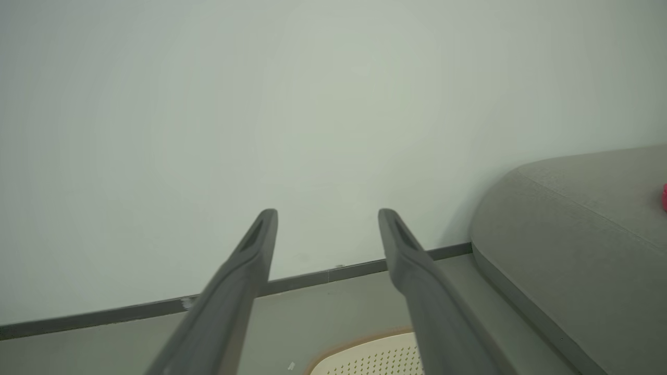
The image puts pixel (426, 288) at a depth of 2.9 inches.
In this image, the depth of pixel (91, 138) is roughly 15.9 inches.
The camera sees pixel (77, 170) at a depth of 16.6 inches.
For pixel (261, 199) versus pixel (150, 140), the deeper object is pixel (261, 199).
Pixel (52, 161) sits 16.0 inches from the camera.
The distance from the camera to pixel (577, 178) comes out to 18.9 inches.
